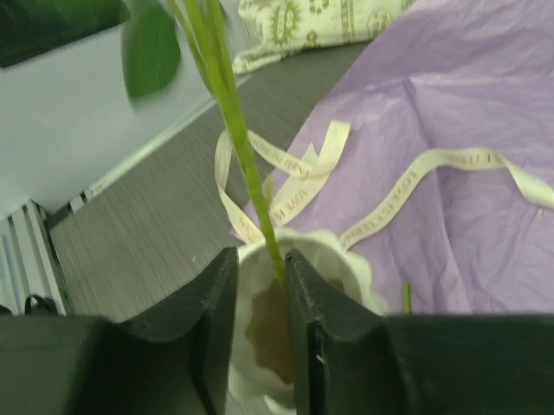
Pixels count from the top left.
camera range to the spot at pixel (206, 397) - 8 cm
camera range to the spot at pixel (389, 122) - 45 cm
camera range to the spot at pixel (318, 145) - 48 cm
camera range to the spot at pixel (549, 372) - 3 cm
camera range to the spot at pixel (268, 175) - 49 cm
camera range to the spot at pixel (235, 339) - 15 cm
